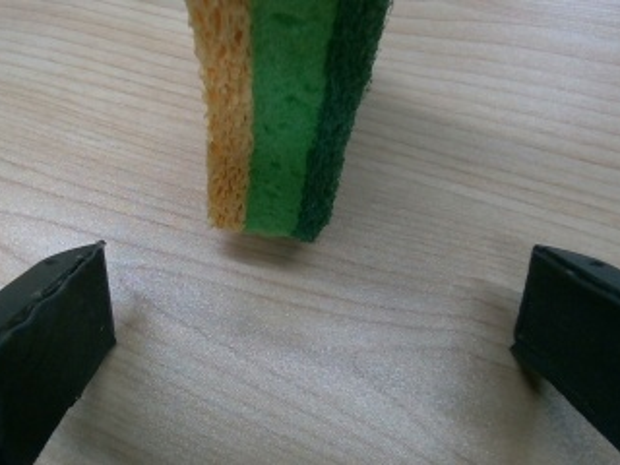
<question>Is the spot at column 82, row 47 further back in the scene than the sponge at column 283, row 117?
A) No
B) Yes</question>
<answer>B</answer>
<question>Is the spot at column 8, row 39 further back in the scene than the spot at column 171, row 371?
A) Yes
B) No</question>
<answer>A</answer>
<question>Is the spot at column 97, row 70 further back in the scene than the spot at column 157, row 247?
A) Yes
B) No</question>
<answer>A</answer>
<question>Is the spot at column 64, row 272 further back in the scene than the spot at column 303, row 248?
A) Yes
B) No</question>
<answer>B</answer>
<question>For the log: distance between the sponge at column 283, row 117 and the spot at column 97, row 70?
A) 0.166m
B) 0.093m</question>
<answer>B</answer>
